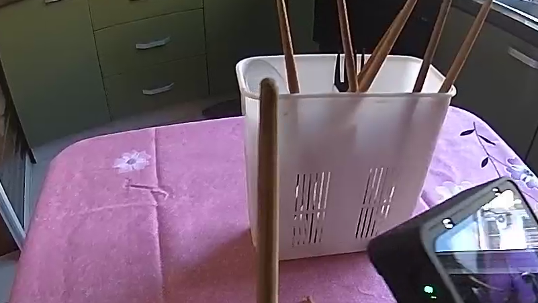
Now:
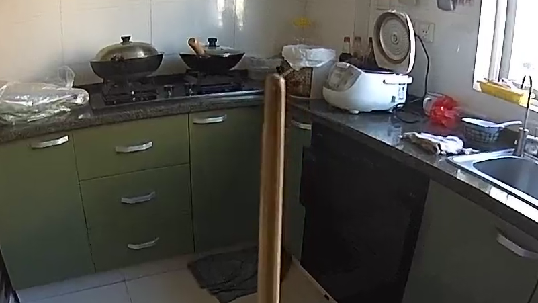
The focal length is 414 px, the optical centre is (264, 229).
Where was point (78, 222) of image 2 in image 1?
[93, 71]
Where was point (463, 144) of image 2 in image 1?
out of view
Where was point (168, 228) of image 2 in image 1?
[183, 73]
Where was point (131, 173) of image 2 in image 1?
[145, 19]
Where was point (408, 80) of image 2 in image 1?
out of view
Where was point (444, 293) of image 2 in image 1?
hidden
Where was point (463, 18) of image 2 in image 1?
out of view
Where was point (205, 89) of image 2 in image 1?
out of view
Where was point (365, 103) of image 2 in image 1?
out of view
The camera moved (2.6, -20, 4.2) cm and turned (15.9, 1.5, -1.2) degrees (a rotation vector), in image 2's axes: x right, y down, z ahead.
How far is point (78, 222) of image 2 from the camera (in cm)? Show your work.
Same point in image 1: (93, 71)
Lens distortion: too large to triangulate
Estimated depth ≈ 160.8 cm
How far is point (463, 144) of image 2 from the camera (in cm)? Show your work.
Same point in image 1: out of view, so can't triangulate
Estimated depth ≈ 119.8 cm
